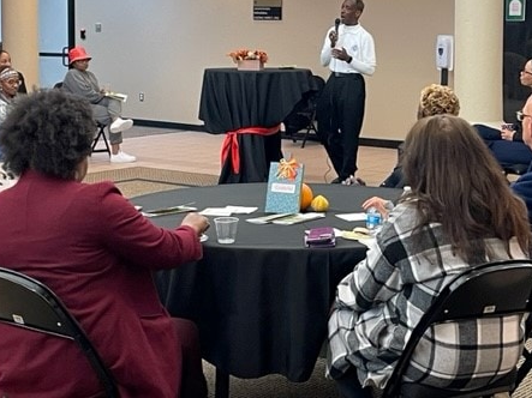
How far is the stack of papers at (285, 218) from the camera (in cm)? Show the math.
Edges: (245, 221), (324, 216)
True size ≈ 28.4 cm
Size in the image = sqrt((324 - 245)^2 + (221 - 216)^2) = 79 px
Focal length ≈ 1060 px
Distance = focal length * true size / size in the image = 1060 * 28.4 / 79 = 381.1 cm
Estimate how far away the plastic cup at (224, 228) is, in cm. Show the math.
Edges: (225, 216), (225, 244)
True size ≈ 8.9 cm
Size in the image = 244 - 216 = 28 px
Distance = focal length * true size / size in the image = 1060 * 8.9 / 28 = 336.9 cm
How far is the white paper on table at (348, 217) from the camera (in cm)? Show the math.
Edges: (335, 216), (366, 215)
True size ≈ 11.2 cm
Size in the image = sqrt((366 - 335)^2 + (216 - 215)^2) = 31 px
Distance = focal length * true size / size in the image = 1060 * 11.2 / 31 = 383.0 cm
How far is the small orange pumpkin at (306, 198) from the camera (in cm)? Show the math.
Edges: (305, 183), (304, 211)
True size ≈ 10.5 cm
Size in the image = sqrt((305 - 304)^2 + (211 - 183)^2) = 28 px
Distance = focal length * true size / size in the image = 1060 * 10.5 / 28 = 397.5 cm
